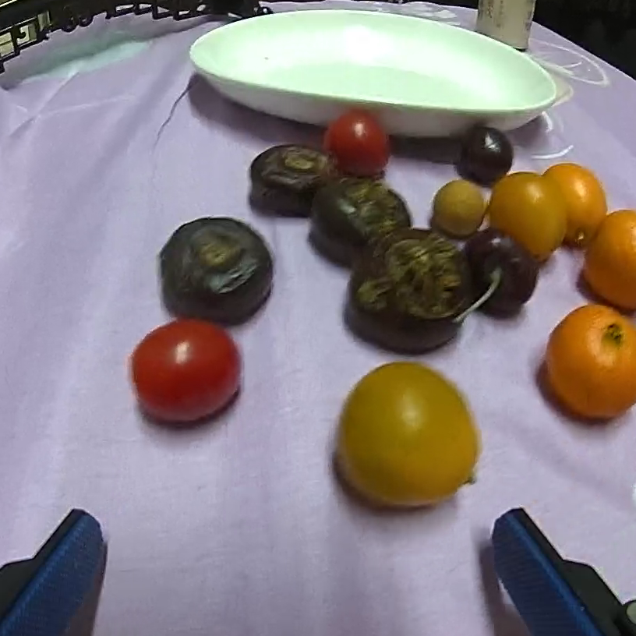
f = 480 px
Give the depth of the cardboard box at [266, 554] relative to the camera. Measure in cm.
I'd need a view that shows the cardboard box, and this one doesn't.

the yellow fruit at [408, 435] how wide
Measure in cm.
I'd say 3.6 cm.

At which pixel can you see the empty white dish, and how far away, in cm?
[373, 72], 30.6 cm

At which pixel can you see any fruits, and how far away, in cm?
[404, 271], 14.4 cm

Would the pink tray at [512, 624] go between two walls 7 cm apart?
I don't see the pink tray anywhere in the frame.

